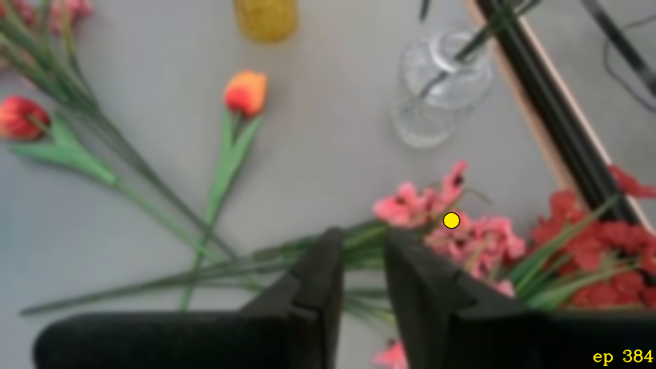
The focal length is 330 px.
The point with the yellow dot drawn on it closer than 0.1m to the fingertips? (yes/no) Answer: No
